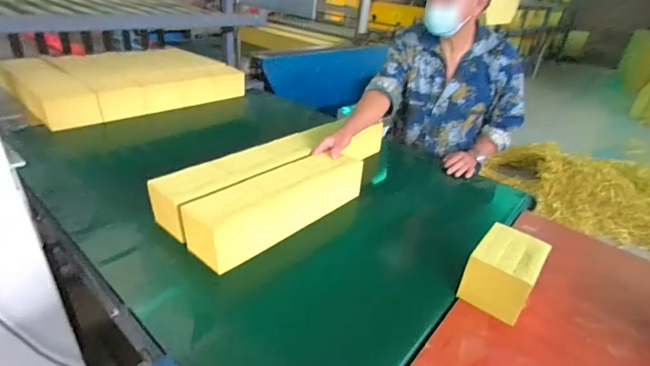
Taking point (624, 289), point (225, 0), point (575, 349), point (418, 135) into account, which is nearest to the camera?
point (575, 349)

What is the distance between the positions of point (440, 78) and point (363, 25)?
150.0cm

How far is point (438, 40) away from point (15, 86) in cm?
143.3

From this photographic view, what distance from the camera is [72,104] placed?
123.0cm

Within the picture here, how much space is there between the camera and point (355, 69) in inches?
107.79

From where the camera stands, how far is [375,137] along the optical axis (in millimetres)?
1239

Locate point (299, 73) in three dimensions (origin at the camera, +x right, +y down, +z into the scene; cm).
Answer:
(-14.6, -61.9, 207.3)

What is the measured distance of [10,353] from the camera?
792mm

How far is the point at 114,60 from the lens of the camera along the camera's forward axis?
1631 millimetres

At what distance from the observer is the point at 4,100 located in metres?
1.498

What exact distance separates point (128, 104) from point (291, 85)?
3.073 ft

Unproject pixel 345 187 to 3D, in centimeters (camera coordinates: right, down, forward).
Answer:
(5.5, 1.3, 98.2)

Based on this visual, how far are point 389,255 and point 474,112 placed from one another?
2.097ft

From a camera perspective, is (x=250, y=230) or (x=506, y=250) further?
(x=250, y=230)

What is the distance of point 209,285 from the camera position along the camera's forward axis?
72.0cm

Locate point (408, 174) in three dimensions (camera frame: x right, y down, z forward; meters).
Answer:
(0.322, -0.033, 1.407)

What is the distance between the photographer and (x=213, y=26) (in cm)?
180.7

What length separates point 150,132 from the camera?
1.538 meters

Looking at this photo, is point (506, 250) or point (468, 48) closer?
point (506, 250)

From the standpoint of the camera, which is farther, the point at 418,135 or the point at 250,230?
the point at 418,135

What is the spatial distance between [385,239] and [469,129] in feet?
1.759

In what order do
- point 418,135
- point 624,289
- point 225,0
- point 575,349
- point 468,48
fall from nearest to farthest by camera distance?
1. point 575,349
2. point 624,289
3. point 468,48
4. point 418,135
5. point 225,0

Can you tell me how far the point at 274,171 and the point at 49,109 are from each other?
0.867 m
